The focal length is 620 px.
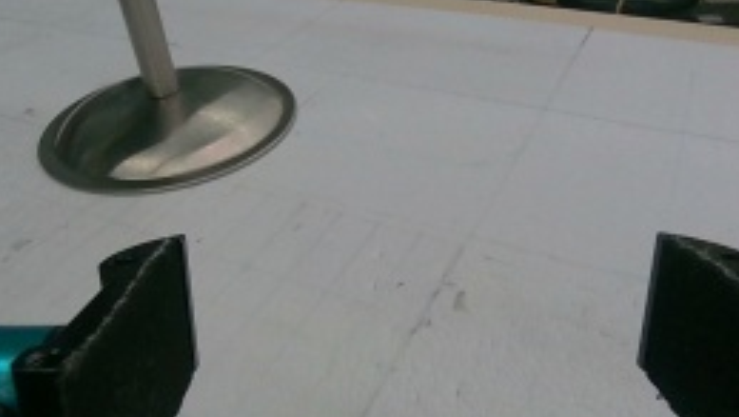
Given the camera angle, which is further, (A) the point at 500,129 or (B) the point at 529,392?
(A) the point at 500,129

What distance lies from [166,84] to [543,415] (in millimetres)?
269

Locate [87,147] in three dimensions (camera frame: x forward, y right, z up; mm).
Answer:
(338, -155, 33)

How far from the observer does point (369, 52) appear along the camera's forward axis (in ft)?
1.427

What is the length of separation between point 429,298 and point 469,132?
0.425 feet

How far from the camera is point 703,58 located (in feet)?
1.327

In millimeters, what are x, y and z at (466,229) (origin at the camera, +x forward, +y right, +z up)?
(274, 42, -10)

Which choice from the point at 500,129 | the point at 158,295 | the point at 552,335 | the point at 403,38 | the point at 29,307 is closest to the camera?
the point at 158,295

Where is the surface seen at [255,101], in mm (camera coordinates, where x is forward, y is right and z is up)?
(370, -68, 63)

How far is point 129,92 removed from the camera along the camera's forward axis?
37.7cm

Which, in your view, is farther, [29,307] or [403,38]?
[403,38]

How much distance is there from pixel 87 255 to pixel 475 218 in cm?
17.3

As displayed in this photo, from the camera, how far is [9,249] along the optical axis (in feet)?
0.905

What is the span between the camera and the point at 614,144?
0.326 meters

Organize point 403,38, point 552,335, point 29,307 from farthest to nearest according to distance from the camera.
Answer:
point 403,38 → point 29,307 → point 552,335

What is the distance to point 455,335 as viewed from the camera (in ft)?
0.739

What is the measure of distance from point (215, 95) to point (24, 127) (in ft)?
0.389

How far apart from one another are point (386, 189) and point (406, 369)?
11.0 cm

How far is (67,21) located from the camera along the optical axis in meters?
0.520

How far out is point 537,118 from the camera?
0.352 m

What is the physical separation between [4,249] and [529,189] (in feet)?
0.801

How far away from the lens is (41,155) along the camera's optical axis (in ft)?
1.112

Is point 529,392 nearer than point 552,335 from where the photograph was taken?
Yes
